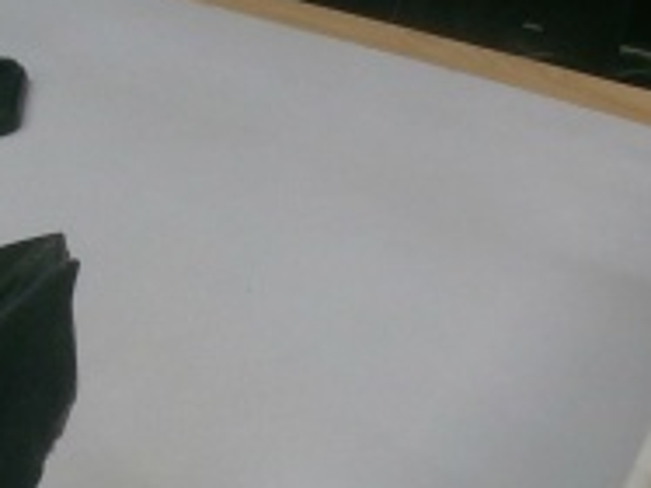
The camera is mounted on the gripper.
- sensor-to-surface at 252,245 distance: 30.8 cm
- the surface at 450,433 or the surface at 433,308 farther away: the surface at 433,308
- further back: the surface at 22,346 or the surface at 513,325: the surface at 513,325
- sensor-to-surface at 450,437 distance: 23.1 cm
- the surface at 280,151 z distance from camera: 37.3 cm
